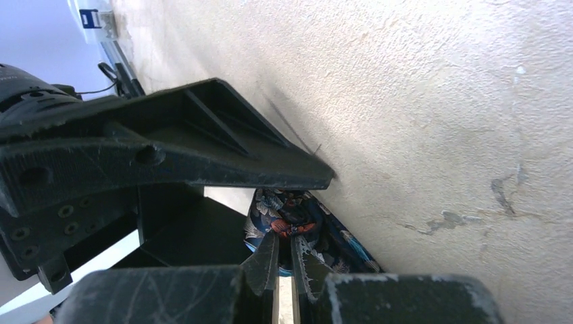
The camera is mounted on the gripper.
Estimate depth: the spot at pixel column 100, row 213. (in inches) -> approximately 5.2 in
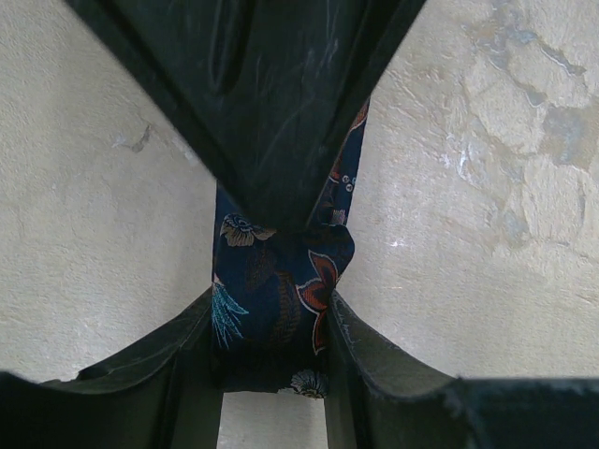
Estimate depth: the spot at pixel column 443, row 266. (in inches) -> approximately 6.5 in
